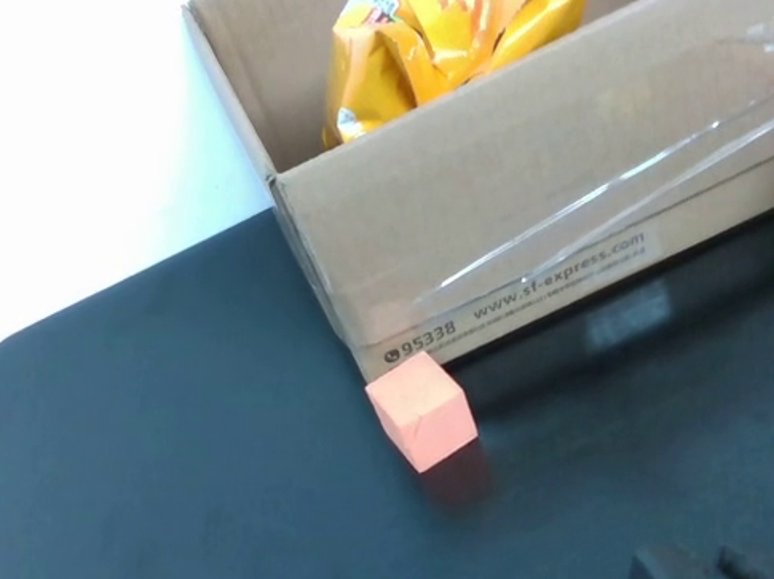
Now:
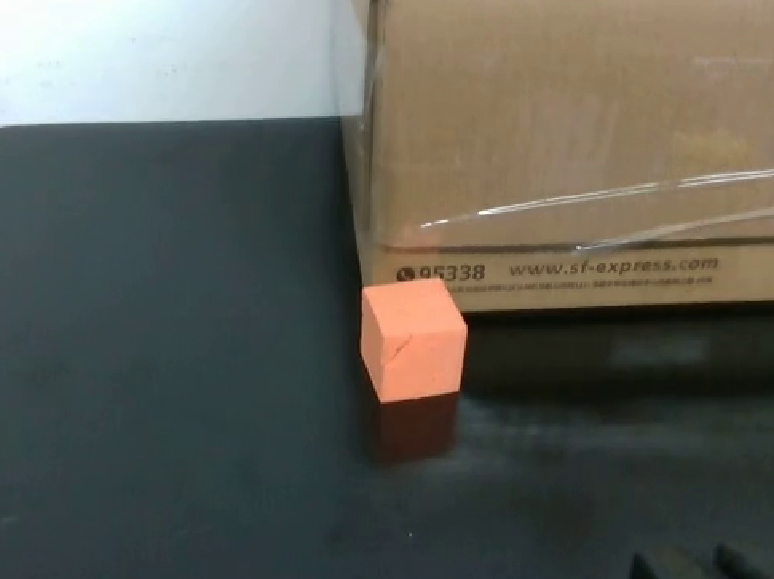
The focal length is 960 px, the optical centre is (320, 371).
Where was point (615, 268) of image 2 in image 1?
[560, 276]
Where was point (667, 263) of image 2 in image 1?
[602, 254]
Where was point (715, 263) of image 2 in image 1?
[642, 237]
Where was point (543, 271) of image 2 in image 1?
[502, 304]
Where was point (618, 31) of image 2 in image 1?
[475, 121]
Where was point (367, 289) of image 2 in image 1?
[369, 386]
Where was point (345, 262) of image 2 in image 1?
[339, 351]
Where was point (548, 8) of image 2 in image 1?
[412, 132]
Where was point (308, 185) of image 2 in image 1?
[279, 288]
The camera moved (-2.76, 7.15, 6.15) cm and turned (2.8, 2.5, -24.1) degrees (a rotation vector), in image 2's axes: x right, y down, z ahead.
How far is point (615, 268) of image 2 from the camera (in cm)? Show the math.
In image 1: (560, 276)
Lens distortion: small
With the camera's turn undone = (560, 276) rotated by (-2.8, -2.5, 24.1) degrees = (525, 419)
Parallax in y = 419 − 268 = 151 px
Pixels from centre = 419 − 371 = 48 px
Depth = (focal length × move down − pixels from centre × move ahead) / parallax = (960 × 7.15 − 48 × 6.15) / 151 = (6864 − 295.2) / 151 = 6568.8 / 151 = 43.5 cm
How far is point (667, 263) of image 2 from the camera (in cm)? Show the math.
In image 1: (602, 254)
Lens distortion: small
With the camera's turn undone = (602, 254) rotated by (-2.8, -2.5, 24.1) degrees = (571, 416)
Parallax in y = 416 − 263 = 153 px
Pixels from centre = 416 − 371 = 45 px
Depth = (focal length × move down − pixels from centre × move ahead) / parallax = (960 × 7.15 − 45 × 6.15) / 153 = (6864 − 276.75) / 153 = 6587.25 / 153 = 43.1 cm
